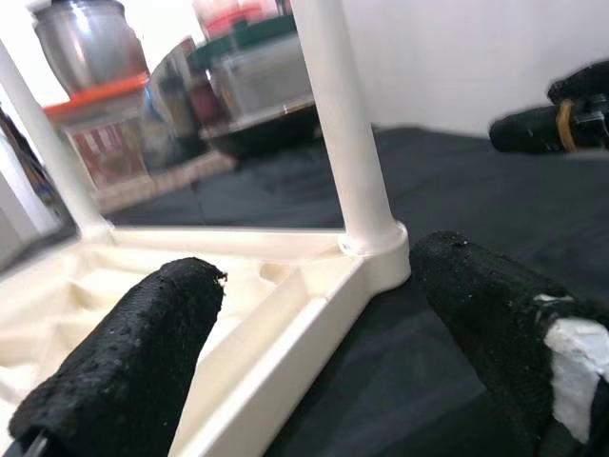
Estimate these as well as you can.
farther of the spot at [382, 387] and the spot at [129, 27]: The spot at [129, 27]
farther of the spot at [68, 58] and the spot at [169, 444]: The spot at [68, 58]
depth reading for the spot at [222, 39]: 0.911 m
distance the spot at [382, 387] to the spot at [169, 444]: 0.178 m
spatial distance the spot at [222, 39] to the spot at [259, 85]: 0.138 m
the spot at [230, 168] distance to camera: 0.947 m
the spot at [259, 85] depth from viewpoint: 0.917 m
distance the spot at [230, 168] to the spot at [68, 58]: 0.687 m
